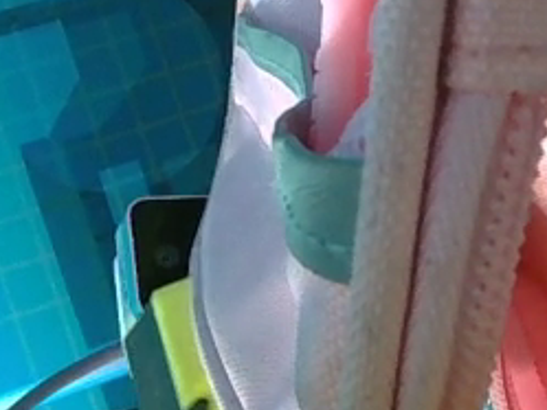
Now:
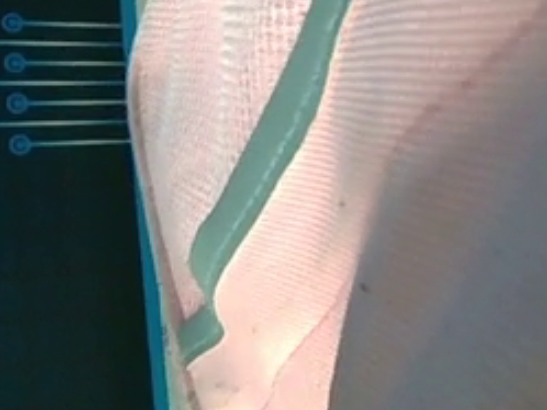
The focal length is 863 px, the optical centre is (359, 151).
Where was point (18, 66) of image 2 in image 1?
out of view
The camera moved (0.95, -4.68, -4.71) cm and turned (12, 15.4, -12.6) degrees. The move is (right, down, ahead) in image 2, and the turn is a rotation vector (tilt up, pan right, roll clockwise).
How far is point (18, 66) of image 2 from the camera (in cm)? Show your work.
Match in image 1: out of view, so can't triangulate
Depth by eye ~ 75.8 cm
